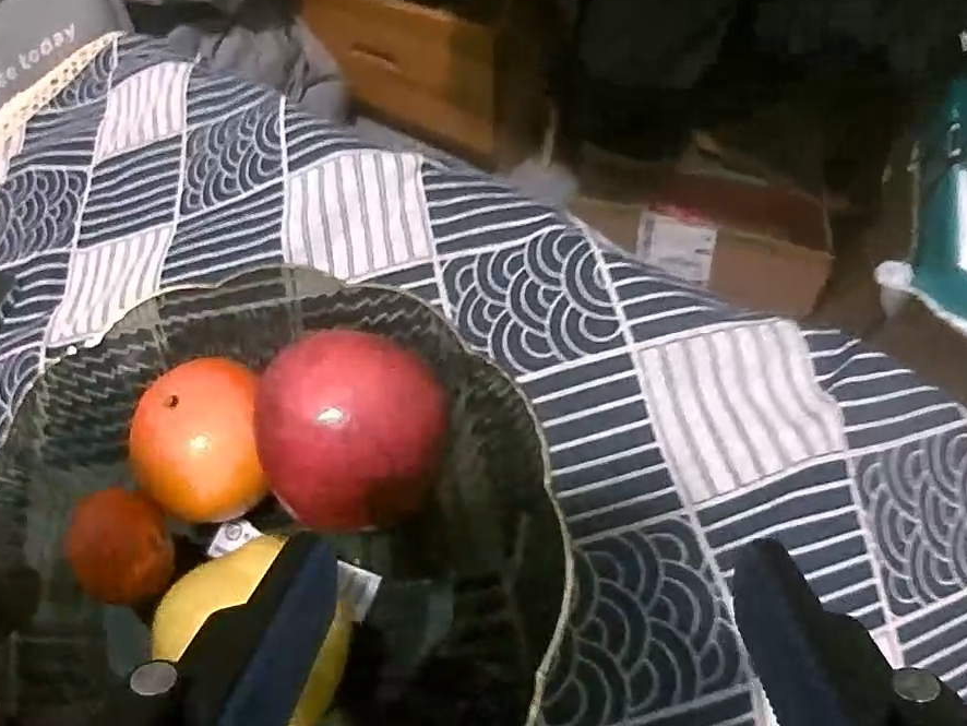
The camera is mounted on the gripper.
Operator: narrower than 20 centimeters, the red apple at (x=351, y=411)? Answer yes or no.
Robot: Yes.
Operator: Pick the farther one: the small orange fruit at (x=193, y=450) or the yellow pear at (x=230, y=578).
Robot: The small orange fruit.
